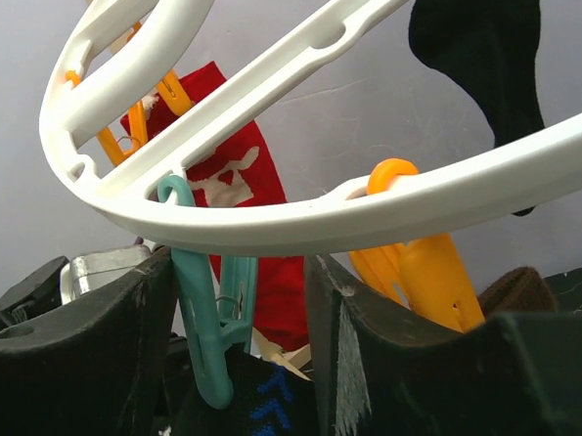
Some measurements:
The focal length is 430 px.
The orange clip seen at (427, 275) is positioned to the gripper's right.
